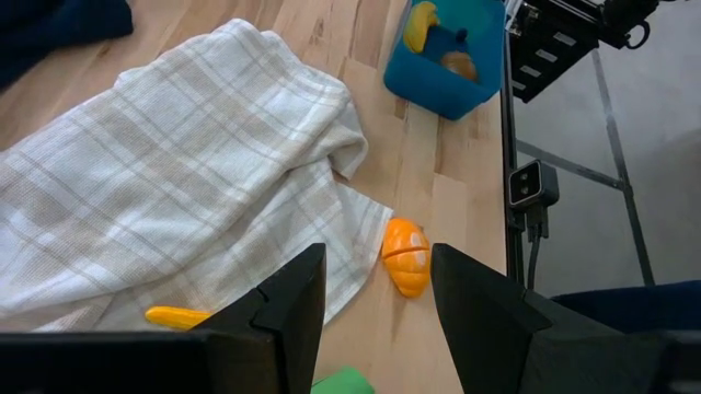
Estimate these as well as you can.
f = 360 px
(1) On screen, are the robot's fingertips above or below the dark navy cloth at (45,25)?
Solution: Below.
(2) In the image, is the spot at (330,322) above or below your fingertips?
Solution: Below.
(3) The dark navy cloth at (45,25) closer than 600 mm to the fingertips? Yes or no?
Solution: Yes.
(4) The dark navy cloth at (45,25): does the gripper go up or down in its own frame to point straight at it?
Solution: Up.
